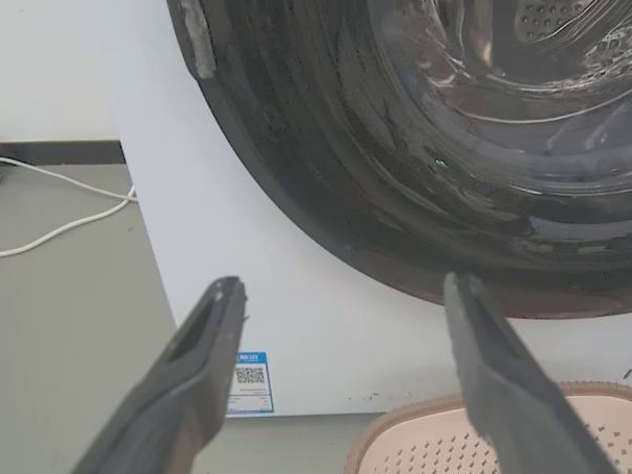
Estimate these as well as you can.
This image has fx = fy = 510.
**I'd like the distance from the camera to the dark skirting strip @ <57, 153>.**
Roughly 108.1 cm

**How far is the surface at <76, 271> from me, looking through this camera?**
Roughly 82.8 cm

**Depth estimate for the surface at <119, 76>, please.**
Roughly 31.1 cm

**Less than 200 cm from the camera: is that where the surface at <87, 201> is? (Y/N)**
Y

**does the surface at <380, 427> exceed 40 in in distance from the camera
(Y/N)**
N

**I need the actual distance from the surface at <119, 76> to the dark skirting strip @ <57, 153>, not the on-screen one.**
Roughly 87.6 cm

